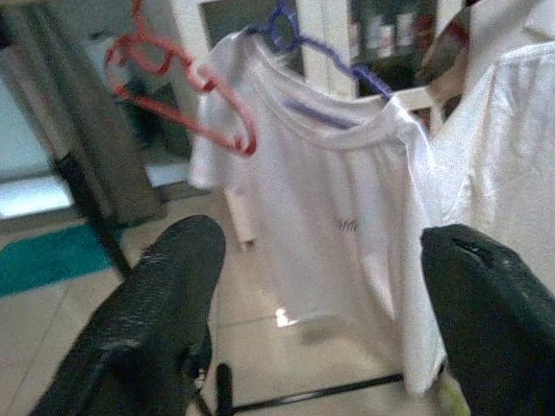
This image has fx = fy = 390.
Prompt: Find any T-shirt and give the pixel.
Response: x=337, y=207

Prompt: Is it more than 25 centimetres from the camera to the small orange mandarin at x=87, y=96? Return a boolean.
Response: The camera can't see the small orange mandarin from here.

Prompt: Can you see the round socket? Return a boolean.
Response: False

